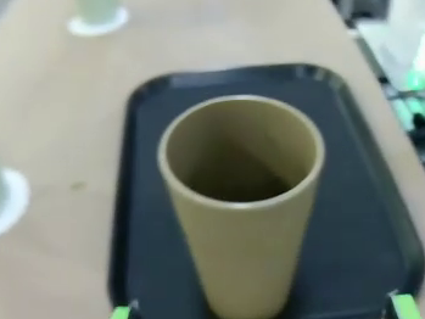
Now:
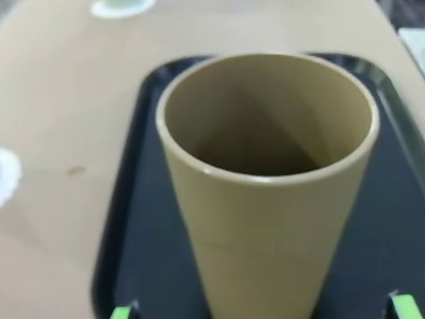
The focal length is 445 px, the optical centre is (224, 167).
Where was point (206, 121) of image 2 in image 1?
[195, 155]
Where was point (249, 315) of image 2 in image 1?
[237, 300]
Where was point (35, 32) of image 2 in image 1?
[19, 52]
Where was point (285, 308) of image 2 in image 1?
[265, 293]
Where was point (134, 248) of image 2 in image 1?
[136, 251]
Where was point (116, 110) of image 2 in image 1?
[105, 127]
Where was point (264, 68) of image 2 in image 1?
[238, 112]
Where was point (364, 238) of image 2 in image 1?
[328, 229]
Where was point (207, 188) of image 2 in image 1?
[205, 214]
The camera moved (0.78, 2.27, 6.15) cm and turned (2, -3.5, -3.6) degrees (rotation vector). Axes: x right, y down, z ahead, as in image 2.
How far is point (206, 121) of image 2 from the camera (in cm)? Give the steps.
Same point in image 1: (195, 155)
Lens distortion: small
With the camera's turn undone = (195, 155) rotated by (-2, 3.5, 3.6) degrees = (223, 170)
Disparity in y = 170 − 121 = 49 px
Pixels from centre = 170 − 167 = 3 px
Depth = (focal length × move down − pixels from centre × move ahead) ÷ disparity = (445 × 2.27 − 3 × 6.15) ÷ 49 = (1010.15 − 18.45) ÷ 49 = 991.7 ÷ 49 = 20.2 cm
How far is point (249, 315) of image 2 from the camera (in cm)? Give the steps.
Same point in image 1: (237, 300)
Lens distortion: too large to triangulate
Depth ≈ 21.8 cm
